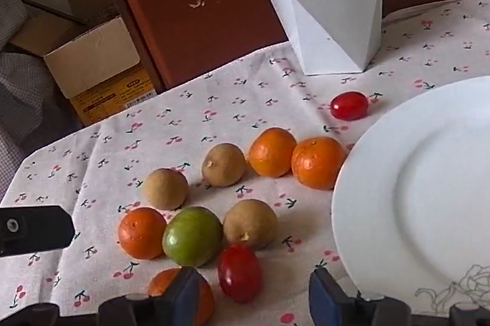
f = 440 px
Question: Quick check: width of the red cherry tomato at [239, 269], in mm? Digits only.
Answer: 21

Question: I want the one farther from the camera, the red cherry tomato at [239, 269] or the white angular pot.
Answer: white angular pot

